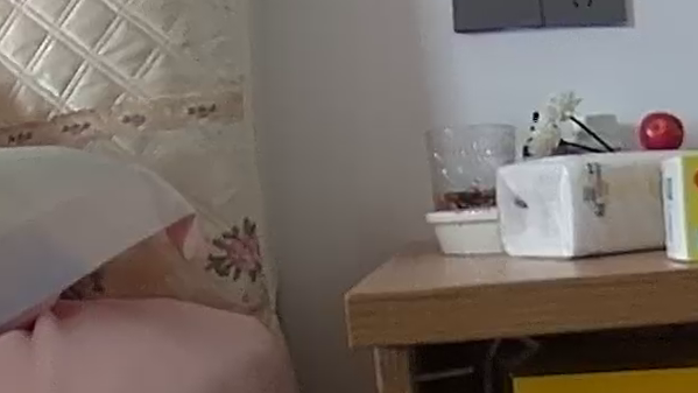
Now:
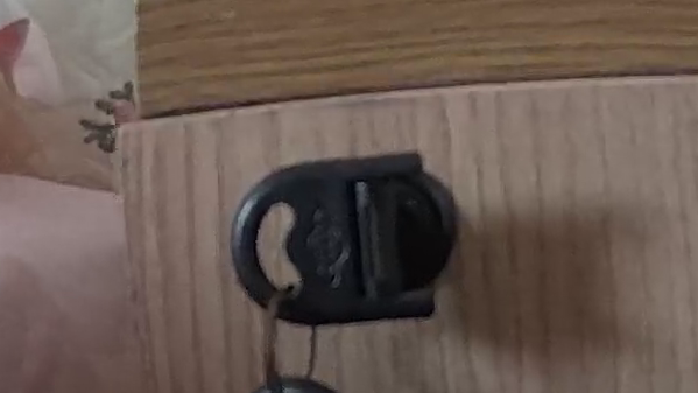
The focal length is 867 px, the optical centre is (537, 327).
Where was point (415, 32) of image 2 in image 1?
[470, 318]
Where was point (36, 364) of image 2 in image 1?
out of view
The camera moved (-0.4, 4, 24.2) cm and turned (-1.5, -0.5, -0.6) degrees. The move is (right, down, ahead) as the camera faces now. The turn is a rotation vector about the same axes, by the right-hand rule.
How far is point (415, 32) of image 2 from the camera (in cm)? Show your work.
Same point in image 1: (470, 318)
Lens distortion: too large to triangulate
Depth ~ 15.4 cm
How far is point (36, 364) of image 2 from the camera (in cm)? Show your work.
Same point in image 1: out of view, so can't triangulate
Depth ~ 25.8 cm
